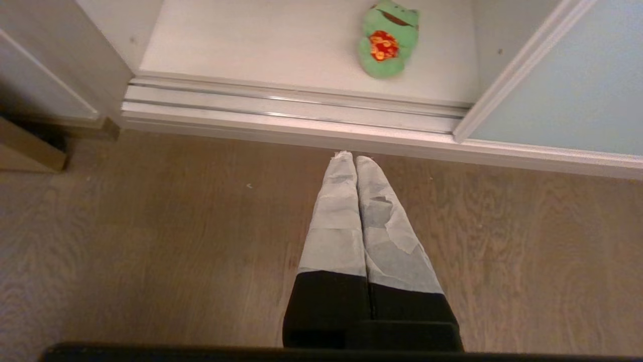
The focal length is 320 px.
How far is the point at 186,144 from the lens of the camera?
71.9 centimetres

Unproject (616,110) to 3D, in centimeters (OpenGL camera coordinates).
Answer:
(48.6, 11.9, -52.8)

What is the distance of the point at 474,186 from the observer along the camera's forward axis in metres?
0.71

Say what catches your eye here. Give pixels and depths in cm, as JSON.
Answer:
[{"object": "wooden floor", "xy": [151, 241], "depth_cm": 64.8}]

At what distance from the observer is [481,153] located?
695 millimetres

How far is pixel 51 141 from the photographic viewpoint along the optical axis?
70.2cm

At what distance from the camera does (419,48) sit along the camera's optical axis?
2.403ft

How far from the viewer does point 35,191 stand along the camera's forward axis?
672mm

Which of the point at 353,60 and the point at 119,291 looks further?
the point at 353,60

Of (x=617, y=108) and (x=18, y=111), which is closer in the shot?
(x=617, y=108)

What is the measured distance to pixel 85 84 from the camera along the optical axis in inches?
22.77

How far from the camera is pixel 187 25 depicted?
2.405ft

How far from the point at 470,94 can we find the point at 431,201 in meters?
0.25

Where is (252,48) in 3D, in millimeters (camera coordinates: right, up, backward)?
(-155, 298, -717)

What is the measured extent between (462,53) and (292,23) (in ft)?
1.30

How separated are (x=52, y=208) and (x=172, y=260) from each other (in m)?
0.28

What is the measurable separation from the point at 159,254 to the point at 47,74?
36.8 cm

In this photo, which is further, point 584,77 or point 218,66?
point 218,66
